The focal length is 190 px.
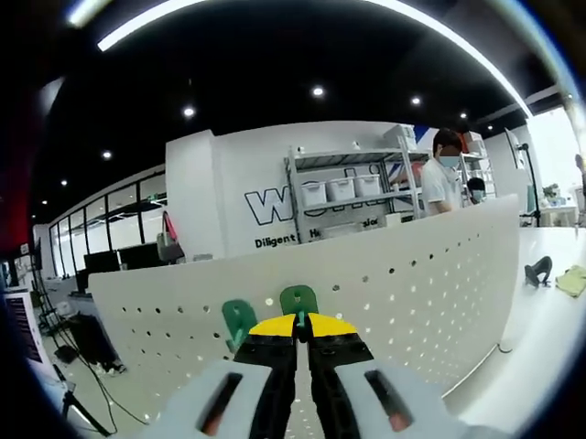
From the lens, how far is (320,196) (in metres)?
2.059

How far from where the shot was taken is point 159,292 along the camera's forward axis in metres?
0.126

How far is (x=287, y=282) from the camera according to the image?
0.454ft

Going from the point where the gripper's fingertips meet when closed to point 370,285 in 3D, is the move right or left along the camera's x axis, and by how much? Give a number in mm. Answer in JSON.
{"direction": "right", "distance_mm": 63}

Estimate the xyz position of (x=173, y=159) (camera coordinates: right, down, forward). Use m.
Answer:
(-1.673, -0.872, 2.118)

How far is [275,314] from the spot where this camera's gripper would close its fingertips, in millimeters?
27

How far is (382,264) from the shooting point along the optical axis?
0.147 metres

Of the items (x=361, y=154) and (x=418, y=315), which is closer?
(x=418, y=315)

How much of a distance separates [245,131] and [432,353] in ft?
9.599

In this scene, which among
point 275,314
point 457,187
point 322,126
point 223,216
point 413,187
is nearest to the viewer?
point 275,314

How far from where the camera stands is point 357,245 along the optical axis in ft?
0.474

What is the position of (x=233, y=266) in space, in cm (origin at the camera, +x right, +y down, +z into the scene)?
(-4.6, 3.1, 13.3)

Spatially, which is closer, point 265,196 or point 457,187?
point 457,187

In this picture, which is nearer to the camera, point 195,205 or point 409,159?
point 195,205

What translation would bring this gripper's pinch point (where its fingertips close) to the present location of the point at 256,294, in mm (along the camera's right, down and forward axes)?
(-28, 2, 11)

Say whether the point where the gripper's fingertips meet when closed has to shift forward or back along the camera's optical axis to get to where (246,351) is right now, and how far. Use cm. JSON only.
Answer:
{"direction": "back", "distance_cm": 5.6}

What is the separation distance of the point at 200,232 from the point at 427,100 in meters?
4.163

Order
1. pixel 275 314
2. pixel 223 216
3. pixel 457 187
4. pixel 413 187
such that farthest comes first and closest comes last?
pixel 223 216
pixel 413 187
pixel 457 187
pixel 275 314

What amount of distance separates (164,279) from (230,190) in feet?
8.270

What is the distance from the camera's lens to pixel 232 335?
5.21 inches

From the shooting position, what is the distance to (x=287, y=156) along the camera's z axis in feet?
8.401

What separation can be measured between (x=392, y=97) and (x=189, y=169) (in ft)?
10.595

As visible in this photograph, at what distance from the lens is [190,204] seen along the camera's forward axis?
2150 millimetres

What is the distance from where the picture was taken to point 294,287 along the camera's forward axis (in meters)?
0.124

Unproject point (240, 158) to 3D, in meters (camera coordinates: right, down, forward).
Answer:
(-0.788, -0.904, 2.483)

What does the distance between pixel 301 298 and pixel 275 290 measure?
0.081 feet

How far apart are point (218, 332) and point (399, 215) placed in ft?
8.544
